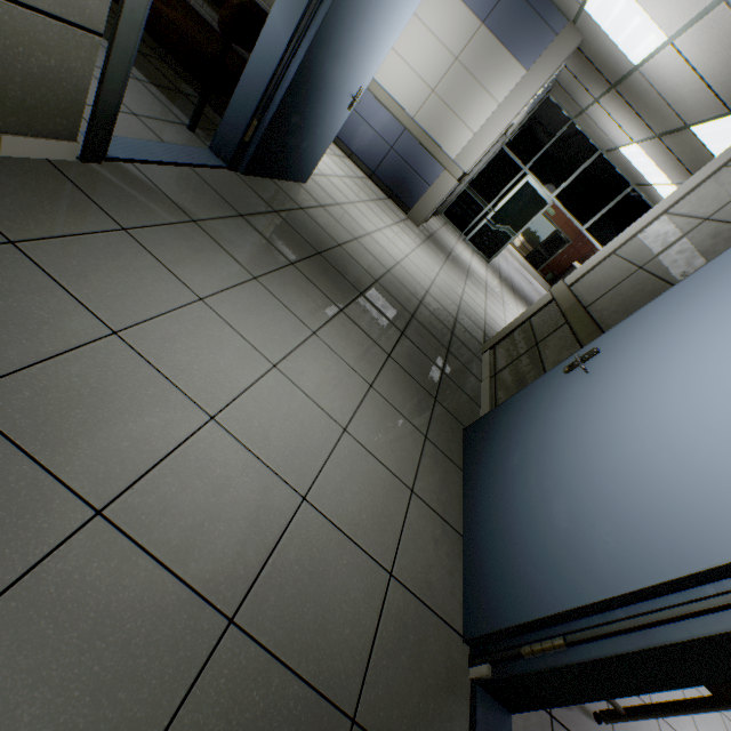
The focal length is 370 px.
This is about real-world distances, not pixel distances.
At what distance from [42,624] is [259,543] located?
1.90 feet

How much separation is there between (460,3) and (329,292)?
5501mm

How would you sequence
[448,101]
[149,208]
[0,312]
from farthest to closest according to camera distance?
[448,101]
[149,208]
[0,312]

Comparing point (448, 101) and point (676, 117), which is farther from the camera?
point (448, 101)

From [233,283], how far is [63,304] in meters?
0.87

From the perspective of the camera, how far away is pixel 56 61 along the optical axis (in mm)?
1534

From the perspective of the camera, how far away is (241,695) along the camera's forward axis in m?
1.00

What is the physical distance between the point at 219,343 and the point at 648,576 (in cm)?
188

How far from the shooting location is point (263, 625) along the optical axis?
3.74 ft

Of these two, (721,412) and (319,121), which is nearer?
(721,412)

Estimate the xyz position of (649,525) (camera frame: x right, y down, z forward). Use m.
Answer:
(0.99, 0.56, 1.27)

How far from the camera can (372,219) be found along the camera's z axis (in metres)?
4.98

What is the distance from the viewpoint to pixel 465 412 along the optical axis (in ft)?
10.0

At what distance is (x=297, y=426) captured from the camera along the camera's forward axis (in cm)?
175

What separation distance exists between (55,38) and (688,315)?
303 cm

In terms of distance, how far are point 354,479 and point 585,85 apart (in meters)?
7.83

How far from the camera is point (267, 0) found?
10.4 ft

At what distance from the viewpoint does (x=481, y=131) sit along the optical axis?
19.0ft

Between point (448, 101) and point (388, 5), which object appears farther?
point (448, 101)

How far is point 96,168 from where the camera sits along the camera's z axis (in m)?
1.97

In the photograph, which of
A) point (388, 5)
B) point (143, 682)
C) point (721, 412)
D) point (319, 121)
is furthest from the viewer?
point (319, 121)

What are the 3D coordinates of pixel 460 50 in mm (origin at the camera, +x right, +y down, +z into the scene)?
(1430, -4718, 5480)

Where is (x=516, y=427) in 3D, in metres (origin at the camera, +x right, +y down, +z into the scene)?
(0.93, 0.38, 2.25)
